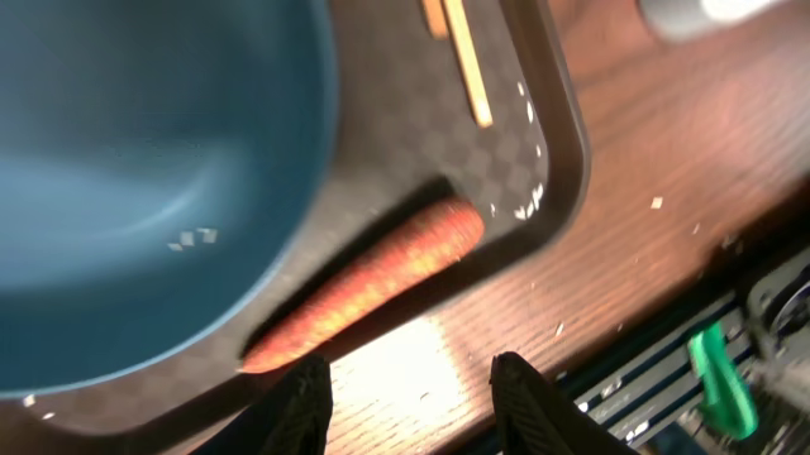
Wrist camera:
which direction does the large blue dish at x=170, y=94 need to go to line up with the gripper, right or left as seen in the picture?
Right
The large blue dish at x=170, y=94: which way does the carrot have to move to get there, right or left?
Left
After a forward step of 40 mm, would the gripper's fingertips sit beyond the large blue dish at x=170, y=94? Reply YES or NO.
NO
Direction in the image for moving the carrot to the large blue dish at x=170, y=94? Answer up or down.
Up
